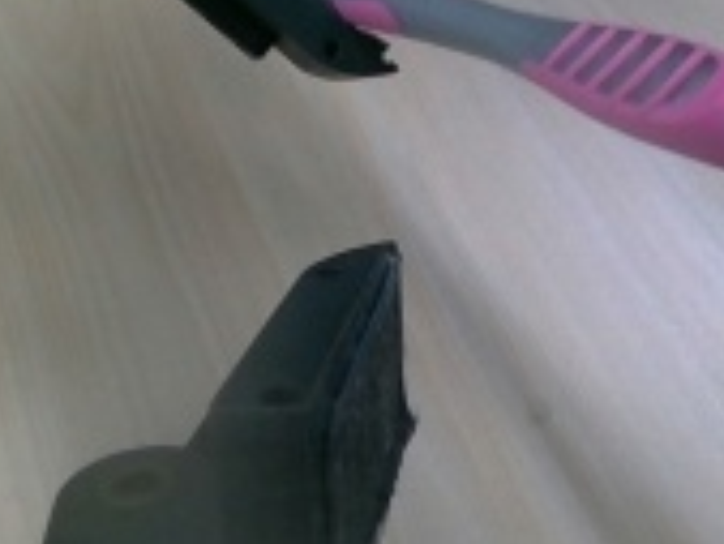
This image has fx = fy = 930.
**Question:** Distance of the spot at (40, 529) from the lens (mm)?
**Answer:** About 256 mm

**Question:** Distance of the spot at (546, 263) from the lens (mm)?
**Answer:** About 233 mm

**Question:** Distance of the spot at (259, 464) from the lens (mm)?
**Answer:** About 73 mm

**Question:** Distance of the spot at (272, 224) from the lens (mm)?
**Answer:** About 270 mm

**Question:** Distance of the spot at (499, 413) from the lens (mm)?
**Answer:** About 221 mm

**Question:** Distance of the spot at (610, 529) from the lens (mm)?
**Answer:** About 199 mm

